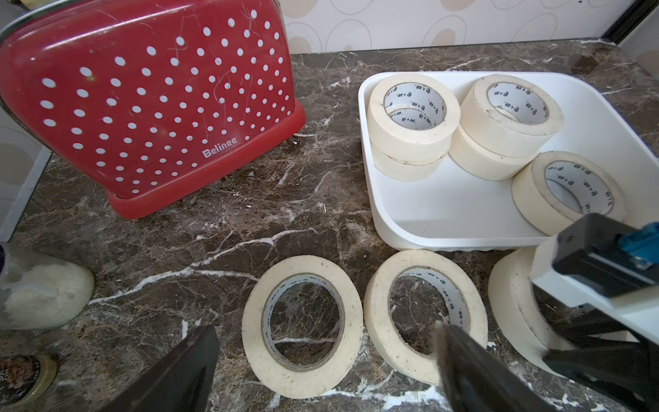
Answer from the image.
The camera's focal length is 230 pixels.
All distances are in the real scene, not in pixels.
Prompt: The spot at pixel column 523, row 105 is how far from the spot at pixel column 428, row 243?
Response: 11.2in

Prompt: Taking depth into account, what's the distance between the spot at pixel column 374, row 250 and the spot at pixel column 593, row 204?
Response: 12.1in

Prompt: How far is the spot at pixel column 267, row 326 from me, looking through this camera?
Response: 9.3in

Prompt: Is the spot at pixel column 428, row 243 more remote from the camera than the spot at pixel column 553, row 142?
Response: No

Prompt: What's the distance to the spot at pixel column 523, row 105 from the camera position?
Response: 13.3in

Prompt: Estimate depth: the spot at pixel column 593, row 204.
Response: 12.3in

